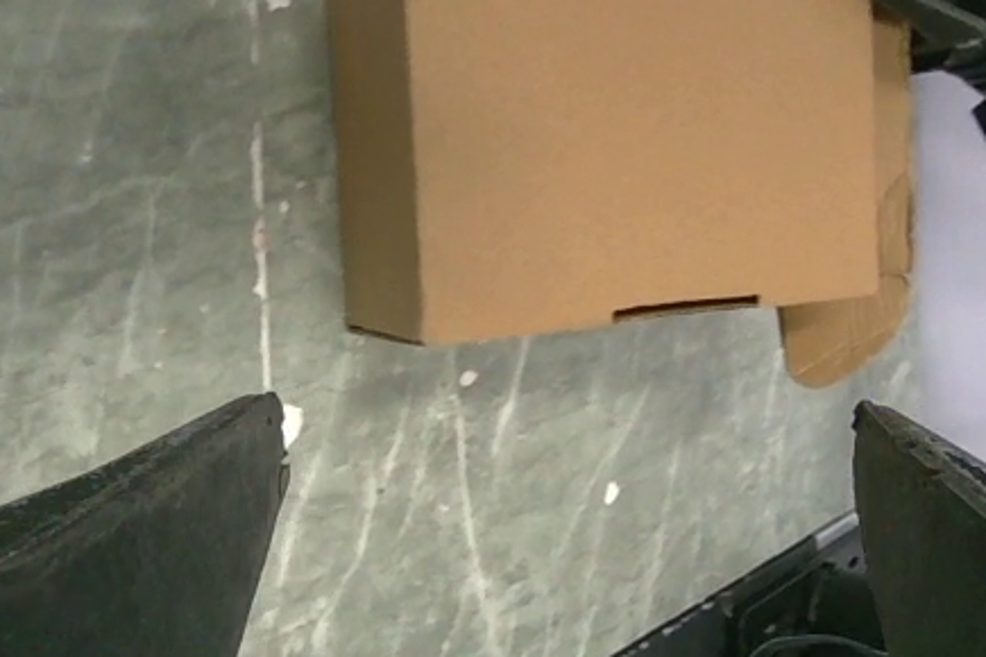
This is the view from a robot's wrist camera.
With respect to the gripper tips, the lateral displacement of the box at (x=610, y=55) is 0.006 metres to the right.
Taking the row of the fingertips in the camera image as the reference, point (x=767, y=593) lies below it.
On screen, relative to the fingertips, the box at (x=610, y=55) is higher.
